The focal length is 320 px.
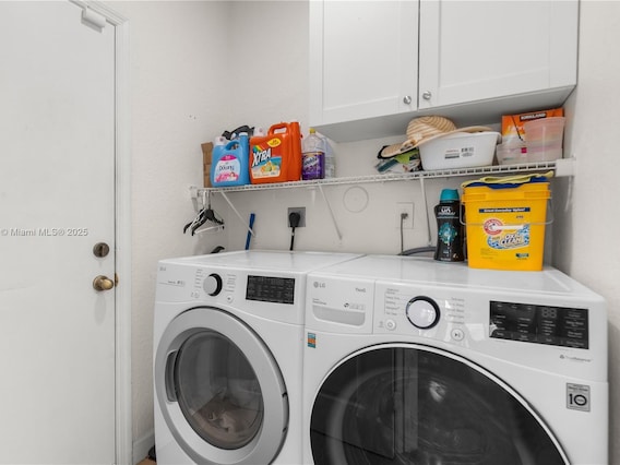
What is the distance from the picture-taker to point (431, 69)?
125 cm

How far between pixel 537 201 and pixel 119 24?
1.97m

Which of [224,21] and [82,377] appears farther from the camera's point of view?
[224,21]

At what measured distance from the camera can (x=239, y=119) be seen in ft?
7.11

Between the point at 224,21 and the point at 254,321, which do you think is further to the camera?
the point at 224,21

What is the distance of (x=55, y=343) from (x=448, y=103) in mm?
1864

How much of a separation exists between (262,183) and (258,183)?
0.11 feet

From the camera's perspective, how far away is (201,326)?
3.86 ft

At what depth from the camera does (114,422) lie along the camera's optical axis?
151 centimetres

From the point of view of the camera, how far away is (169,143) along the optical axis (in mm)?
1784

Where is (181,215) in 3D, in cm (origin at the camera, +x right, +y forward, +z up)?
(-77, 186, 10)

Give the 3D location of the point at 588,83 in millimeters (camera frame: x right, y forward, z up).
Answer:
(824, 973, 441)

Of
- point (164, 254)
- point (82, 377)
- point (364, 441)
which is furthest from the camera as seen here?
point (164, 254)

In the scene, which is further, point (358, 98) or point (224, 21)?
point (224, 21)

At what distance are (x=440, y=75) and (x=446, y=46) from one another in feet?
0.35

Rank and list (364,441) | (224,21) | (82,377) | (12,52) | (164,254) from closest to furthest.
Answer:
(364,441)
(12,52)
(82,377)
(164,254)
(224,21)

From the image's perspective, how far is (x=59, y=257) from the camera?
4.23ft

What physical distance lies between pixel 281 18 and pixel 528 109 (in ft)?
5.05

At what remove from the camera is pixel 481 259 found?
3.94ft

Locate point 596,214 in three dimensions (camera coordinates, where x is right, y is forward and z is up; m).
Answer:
(0.79, 0.91, 0.05)

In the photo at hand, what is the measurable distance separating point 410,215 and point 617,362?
3.20ft

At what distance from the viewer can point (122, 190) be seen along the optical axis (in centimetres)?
151

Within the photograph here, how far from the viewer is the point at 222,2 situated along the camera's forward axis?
2144 millimetres
